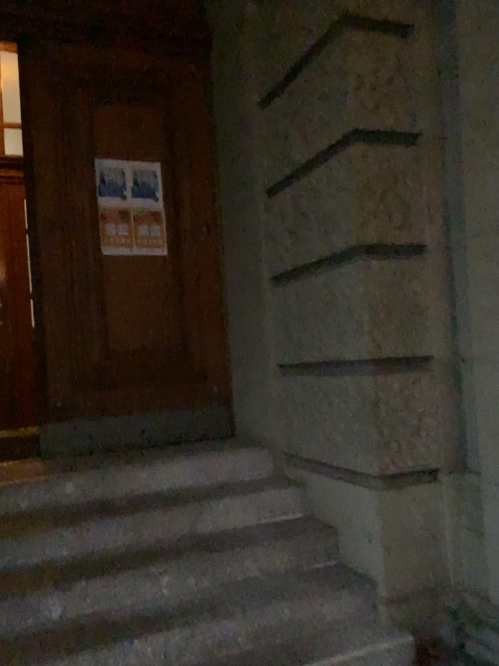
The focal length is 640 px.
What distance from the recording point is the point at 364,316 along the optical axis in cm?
284

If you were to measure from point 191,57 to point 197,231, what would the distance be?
3.88 feet

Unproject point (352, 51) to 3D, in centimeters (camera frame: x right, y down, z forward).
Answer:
(47, -129, 297)

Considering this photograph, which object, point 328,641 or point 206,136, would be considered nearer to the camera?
point 328,641

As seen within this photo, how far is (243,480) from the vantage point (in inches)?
137

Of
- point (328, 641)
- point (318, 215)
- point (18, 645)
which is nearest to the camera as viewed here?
point (18, 645)

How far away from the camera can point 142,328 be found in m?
4.15

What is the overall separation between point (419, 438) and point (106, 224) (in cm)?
236

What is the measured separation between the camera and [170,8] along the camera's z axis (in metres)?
4.29

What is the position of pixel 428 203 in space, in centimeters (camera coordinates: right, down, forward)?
(83, -60, 298)

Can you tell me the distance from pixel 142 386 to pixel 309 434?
1.27 metres

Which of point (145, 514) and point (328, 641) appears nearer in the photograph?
point (328, 641)

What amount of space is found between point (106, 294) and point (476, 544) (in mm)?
2561

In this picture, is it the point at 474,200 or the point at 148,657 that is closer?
the point at 148,657

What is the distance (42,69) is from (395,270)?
8.47 feet

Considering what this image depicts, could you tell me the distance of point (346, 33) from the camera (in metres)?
2.99

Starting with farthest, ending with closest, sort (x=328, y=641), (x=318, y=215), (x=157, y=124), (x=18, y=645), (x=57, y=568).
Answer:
1. (x=157, y=124)
2. (x=318, y=215)
3. (x=57, y=568)
4. (x=328, y=641)
5. (x=18, y=645)

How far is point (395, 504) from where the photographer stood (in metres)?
2.86

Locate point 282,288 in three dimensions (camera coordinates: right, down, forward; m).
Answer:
(0.18, -0.24, 3.56)

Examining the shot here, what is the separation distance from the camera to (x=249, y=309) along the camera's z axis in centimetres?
401

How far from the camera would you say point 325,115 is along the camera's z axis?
3094mm

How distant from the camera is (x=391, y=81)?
2938 millimetres

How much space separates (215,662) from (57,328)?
225 centimetres
